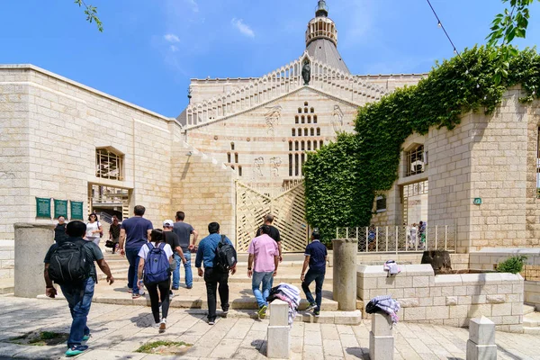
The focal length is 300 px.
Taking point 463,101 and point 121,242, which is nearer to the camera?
point 121,242

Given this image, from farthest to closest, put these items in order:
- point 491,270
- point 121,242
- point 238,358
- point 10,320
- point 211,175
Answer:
point 211,175 → point 491,270 → point 121,242 → point 10,320 → point 238,358

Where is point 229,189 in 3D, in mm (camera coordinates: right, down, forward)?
(-1961, 453, 14141)

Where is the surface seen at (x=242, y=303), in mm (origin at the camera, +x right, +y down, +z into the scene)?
(-588, 2652, 6328)

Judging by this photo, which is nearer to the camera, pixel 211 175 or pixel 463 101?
pixel 463 101

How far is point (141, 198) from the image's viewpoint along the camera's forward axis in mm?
12859

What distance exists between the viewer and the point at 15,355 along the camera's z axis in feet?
13.1

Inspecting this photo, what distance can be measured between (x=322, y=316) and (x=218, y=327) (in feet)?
6.93

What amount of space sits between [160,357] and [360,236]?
10498mm

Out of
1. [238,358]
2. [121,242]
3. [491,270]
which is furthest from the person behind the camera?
[491,270]

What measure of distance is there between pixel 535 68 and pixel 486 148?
3.16 meters

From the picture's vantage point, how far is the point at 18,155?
370 inches

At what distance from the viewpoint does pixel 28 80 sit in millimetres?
9617

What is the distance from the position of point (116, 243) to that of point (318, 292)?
8491 millimetres

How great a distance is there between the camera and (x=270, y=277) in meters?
5.81

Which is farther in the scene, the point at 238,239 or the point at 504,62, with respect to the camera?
the point at 238,239

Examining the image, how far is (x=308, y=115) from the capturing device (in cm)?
2533

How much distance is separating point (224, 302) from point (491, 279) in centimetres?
640

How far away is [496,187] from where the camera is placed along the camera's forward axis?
1045 centimetres

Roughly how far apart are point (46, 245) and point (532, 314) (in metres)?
12.8

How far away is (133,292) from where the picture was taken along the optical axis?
6.61m

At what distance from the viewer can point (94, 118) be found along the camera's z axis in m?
11.5

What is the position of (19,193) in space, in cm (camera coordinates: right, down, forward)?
(-790, 41, 930)
